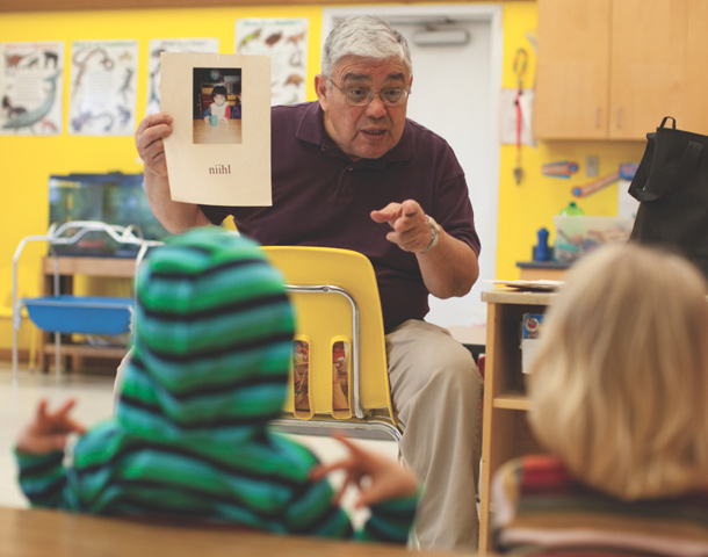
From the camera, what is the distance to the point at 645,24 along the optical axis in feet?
15.3

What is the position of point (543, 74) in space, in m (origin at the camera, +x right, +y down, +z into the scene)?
(1.01, -1.09, 4.84)

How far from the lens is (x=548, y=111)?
4859 millimetres

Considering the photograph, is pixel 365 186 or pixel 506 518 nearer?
pixel 506 518

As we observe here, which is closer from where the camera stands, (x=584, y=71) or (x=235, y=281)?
(x=235, y=281)

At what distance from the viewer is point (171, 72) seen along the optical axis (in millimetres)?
1989

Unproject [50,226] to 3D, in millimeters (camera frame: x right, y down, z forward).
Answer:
(-1949, -332, 5816)

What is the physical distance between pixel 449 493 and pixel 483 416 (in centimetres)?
19

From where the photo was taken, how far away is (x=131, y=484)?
77 cm

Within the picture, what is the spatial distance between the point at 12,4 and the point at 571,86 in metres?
3.75

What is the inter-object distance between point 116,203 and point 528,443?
400 centimetres

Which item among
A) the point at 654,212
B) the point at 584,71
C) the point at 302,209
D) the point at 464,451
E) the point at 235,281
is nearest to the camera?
the point at 235,281

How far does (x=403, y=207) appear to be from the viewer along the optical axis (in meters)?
1.73

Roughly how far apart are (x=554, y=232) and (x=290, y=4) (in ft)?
7.01

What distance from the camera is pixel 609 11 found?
471cm

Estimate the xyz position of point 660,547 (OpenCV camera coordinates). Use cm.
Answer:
(25, 22, 73)

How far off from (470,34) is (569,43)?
0.75 m

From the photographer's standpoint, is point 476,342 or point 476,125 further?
point 476,125

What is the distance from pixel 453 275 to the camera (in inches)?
78.7

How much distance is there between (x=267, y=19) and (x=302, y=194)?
12.3 ft

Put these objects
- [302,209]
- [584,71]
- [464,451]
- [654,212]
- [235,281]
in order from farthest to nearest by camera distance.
[584,71] > [654,212] > [302,209] > [464,451] > [235,281]

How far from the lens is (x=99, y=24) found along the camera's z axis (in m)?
5.91

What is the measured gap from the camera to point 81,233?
561 centimetres
